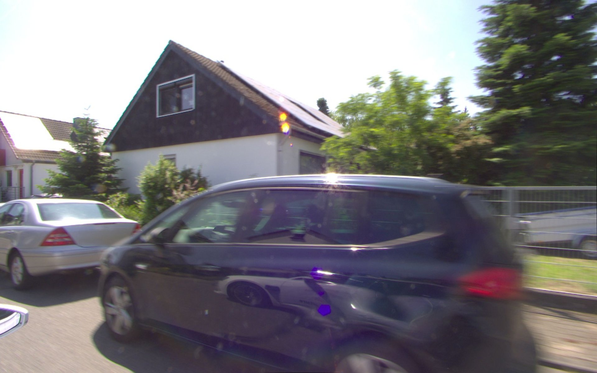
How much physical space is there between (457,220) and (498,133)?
35.7 ft

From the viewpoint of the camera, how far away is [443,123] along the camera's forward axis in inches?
423

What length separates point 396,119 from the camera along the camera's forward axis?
27.1ft

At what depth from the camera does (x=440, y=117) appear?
947 cm

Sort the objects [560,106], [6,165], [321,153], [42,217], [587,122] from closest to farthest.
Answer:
1. [42,217]
2. [587,122]
3. [560,106]
4. [321,153]
5. [6,165]

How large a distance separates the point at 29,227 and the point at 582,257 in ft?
36.6

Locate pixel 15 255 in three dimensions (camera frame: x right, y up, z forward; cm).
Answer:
(-460, -99, 496)

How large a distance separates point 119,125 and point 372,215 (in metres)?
15.2

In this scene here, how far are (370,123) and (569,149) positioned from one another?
511 cm

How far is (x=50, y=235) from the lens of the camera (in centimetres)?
448

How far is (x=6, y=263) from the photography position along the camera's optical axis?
513cm

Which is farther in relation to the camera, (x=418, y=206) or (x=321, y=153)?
(x=321, y=153)

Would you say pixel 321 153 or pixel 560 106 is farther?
pixel 321 153

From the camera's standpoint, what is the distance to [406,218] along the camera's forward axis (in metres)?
1.98

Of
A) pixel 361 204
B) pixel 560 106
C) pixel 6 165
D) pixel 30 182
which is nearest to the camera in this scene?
pixel 361 204

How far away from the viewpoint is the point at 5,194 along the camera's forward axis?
2144 cm

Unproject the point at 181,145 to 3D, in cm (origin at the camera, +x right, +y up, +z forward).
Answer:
(-474, 180, 1232)

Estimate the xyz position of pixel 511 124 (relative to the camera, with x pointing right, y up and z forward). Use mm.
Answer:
(6393, 1960, 9180)

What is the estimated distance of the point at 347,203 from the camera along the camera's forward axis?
7.34 feet

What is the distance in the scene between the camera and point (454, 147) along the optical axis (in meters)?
9.31

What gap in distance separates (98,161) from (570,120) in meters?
17.1

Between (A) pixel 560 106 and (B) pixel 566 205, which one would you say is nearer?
(B) pixel 566 205

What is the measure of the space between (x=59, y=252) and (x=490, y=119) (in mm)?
12612
